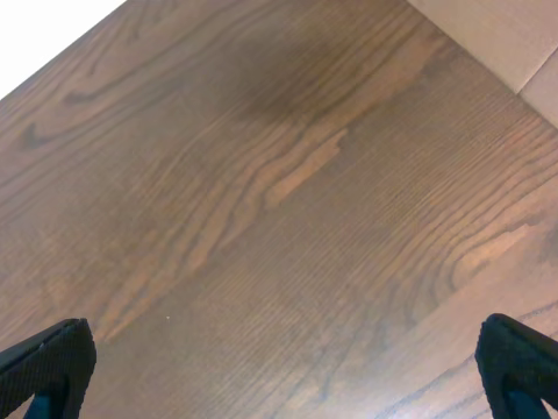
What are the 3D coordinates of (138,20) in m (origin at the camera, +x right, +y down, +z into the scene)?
(-0.183, -0.246, 0.487)

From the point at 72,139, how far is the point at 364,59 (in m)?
0.364

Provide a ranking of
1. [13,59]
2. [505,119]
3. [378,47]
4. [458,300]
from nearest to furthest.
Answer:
[458,300] < [505,119] < [378,47] < [13,59]

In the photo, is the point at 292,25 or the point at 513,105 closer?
the point at 513,105

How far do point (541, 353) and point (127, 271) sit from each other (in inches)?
15.93

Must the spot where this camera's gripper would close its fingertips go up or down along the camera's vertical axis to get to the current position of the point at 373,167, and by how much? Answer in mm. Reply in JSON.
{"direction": "up", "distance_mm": 79}

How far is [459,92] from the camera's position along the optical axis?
1.310 feet

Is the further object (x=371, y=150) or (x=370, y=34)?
(x=370, y=34)

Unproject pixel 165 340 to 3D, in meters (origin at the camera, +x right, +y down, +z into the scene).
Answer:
(-0.118, 0.136, 0.391)

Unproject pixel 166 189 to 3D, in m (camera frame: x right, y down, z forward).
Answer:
(-0.127, -0.023, 0.428)

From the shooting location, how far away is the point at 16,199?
457mm

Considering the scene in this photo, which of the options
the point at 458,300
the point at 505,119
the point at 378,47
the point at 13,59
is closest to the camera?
the point at 458,300

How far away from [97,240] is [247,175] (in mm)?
187

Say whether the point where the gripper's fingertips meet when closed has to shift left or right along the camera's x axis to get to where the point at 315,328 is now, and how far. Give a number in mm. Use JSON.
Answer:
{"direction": "right", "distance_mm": 36}

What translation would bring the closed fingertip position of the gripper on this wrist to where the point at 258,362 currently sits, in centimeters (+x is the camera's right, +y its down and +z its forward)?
(-2.0, 11.6, 27.7)

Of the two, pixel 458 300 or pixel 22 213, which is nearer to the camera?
pixel 458 300

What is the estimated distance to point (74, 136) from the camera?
46.3 cm

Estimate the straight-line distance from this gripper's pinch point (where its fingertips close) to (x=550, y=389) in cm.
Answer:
5.8

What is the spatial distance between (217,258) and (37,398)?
336 mm

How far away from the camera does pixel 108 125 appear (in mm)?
459

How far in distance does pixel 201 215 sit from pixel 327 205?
0.449 feet

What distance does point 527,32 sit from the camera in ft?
1.093

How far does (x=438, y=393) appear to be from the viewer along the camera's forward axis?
0.342 m

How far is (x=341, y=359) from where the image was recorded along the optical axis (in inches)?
14.21

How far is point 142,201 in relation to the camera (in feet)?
1.410

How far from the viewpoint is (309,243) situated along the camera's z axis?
0.389 meters

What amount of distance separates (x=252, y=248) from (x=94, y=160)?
22.6cm
